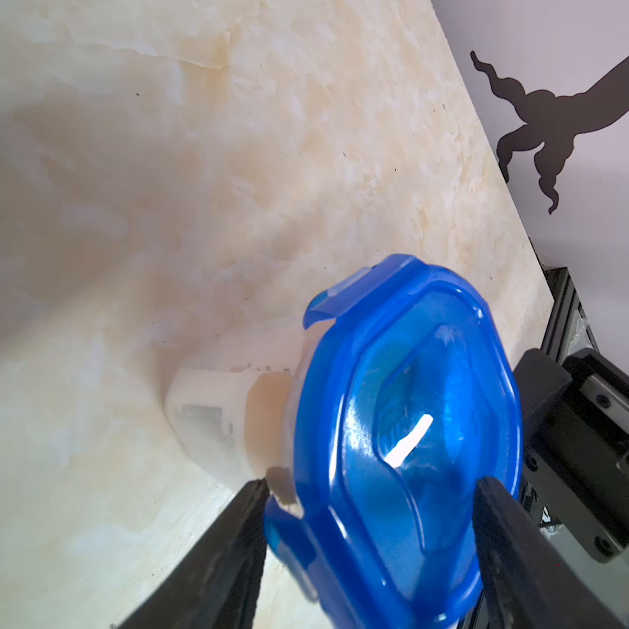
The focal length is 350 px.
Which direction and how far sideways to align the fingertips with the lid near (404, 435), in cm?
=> 1.1 centimeters to the right
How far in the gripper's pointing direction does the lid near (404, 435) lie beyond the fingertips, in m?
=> 0.013 meters
